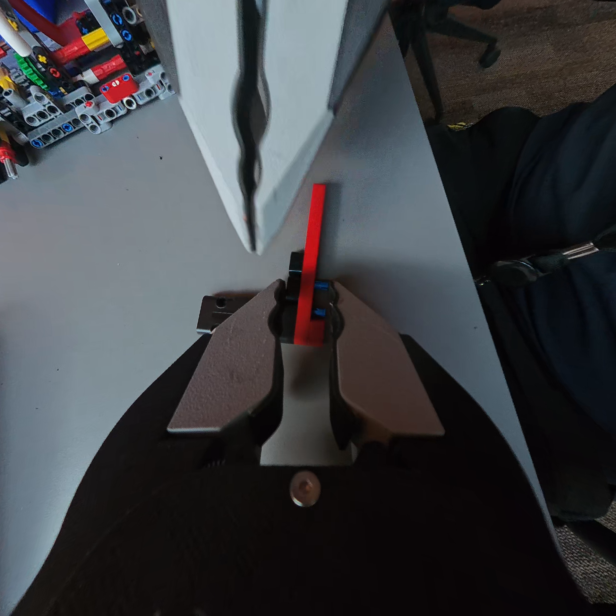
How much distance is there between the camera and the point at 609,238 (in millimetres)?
157

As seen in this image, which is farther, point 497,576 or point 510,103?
point 510,103

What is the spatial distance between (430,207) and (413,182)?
0.82 inches

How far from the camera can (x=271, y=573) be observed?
40 millimetres

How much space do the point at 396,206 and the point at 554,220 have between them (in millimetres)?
128

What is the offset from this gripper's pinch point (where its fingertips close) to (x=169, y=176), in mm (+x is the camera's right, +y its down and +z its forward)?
(-97, -78, 30)

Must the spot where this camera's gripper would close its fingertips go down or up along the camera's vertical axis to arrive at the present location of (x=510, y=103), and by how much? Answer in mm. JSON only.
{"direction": "up", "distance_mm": 757}

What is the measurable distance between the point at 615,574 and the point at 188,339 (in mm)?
1174

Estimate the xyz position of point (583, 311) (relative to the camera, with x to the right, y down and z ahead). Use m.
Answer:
(0.187, 0.002, 0.176)

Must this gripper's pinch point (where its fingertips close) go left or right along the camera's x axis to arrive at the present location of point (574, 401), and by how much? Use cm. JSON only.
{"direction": "right", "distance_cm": 21.8}

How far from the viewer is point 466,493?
52mm

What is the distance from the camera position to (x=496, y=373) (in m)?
0.137

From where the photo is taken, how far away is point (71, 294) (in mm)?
166

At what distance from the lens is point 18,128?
183 mm

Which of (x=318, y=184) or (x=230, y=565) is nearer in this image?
(x=230, y=565)

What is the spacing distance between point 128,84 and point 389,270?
222 millimetres

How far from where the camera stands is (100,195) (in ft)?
0.600

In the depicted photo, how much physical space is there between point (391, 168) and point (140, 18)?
198 mm

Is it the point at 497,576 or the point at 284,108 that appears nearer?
the point at 497,576

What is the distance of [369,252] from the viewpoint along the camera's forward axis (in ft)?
0.521

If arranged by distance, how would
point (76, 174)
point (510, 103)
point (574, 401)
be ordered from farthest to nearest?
point (510, 103), point (574, 401), point (76, 174)

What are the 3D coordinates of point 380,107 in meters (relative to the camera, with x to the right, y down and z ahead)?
(0.051, -0.142, 0.184)

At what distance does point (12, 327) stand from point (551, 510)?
1.485 ft

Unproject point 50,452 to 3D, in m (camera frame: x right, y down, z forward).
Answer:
(-0.143, 0.080, 0.144)

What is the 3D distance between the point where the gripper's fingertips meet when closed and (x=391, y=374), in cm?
8.5

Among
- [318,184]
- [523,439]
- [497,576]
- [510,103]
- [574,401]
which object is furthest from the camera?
[510,103]

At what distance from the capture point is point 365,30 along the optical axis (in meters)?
0.082
